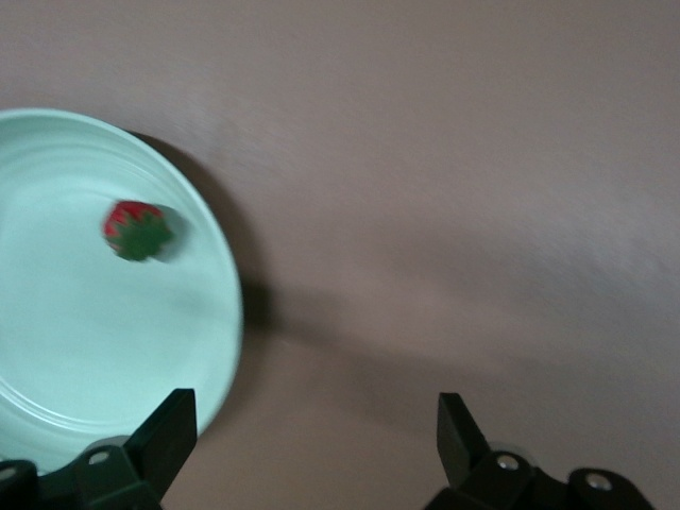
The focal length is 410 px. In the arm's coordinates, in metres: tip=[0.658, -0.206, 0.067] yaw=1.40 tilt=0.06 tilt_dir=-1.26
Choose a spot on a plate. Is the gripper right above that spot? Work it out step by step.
Plate: pixel (65, 320)
Where the gripper would land: (331, 354)
Error right in the image ≈ -0.155 m
Error up in the image ≈ 0.021 m
Image right, in the arm's axes = (cos(yaw), sin(yaw)) = (cos(1.40), sin(1.40)) = (0.170, 0.985)
Image up, in the arm's axes = (-sin(yaw), cos(yaw)) = (-0.985, 0.170)
Move = error right × image right + error up × image up = -0.155 × (0.170, 0.985) + 0.021 × (-0.985, 0.170) = (-0.047, -0.149) m
New position = tip + move = (0.658, -0.206) + (-0.047, -0.149) = (0.611, -0.355) m
Length of the move = √((-0.047)² + (-0.149)²) = 0.156 m
Lined up (within 0.02 m)? 0.156 ≥ 0.02, so no
